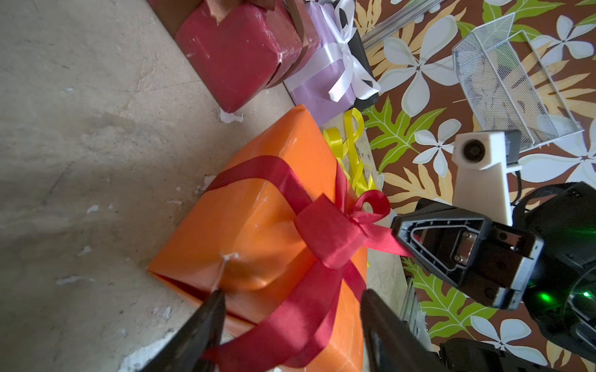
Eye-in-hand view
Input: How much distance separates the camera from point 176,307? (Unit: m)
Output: 0.130 m.
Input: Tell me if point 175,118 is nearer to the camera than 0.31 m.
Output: Yes.
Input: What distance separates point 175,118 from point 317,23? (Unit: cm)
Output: 20.6 cm.
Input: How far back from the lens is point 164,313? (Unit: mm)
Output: 124 mm.
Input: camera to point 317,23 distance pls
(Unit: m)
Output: 0.256 m.
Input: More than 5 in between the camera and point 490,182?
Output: Yes.
